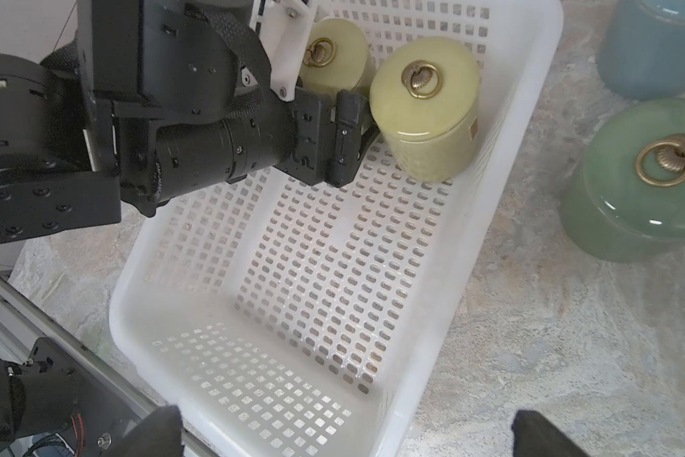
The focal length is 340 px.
After giving the photo a quarter turn to the left, is the gripper above or below the green canister at (669, 174)?
1. below 2. above
1. below
If a plan requires the green canister at (669, 174) to be left of the gripper in the camera view, is that requirement met?
1. no 2. yes
1. no
